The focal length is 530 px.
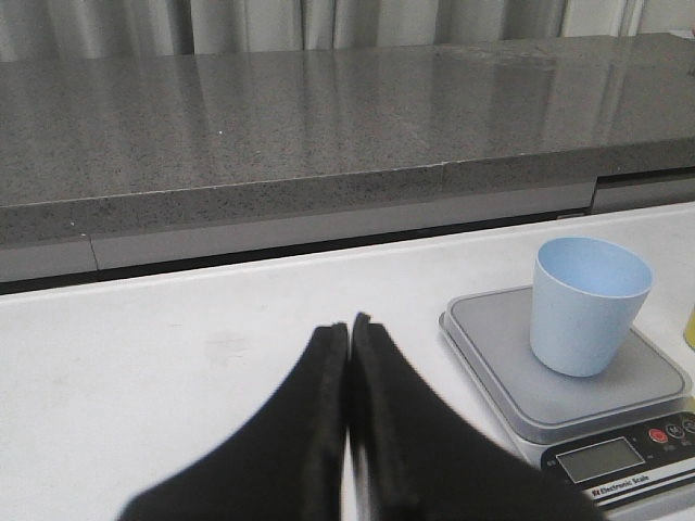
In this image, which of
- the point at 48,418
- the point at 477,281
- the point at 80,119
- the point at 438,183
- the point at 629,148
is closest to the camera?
the point at 48,418

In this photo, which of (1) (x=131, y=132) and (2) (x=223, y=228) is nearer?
(2) (x=223, y=228)

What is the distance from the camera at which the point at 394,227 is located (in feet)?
2.04

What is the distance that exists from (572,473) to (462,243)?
31.4 cm

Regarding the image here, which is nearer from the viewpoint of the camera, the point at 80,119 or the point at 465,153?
the point at 465,153

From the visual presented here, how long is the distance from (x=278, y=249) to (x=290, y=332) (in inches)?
5.30

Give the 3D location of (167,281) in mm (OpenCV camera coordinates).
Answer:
(-187, 47, 553)

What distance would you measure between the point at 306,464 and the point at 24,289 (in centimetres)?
57.4

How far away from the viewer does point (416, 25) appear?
1160 mm

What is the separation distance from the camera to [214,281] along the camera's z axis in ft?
1.82

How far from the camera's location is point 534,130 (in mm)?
675

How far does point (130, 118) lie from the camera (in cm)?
70.7

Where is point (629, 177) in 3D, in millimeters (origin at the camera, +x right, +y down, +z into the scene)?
(359, -75, 685)

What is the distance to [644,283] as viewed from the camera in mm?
358

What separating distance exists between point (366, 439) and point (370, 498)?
12 millimetres

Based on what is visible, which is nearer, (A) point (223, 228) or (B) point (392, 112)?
(A) point (223, 228)

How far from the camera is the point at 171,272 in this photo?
1.862 feet

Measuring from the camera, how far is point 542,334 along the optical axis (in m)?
0.39

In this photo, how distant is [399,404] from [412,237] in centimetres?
55.9

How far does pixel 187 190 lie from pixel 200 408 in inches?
8.53

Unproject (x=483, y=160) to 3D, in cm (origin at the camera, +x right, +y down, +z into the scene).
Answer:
(15.1, -8.5, 59.5)

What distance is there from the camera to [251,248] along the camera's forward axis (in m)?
0.58

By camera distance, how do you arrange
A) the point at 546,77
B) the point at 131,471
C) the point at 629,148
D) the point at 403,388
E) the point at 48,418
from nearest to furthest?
the point at 403,388, the point at 131,471, the point at 48,418, the point at 629,148, the point at 546,77
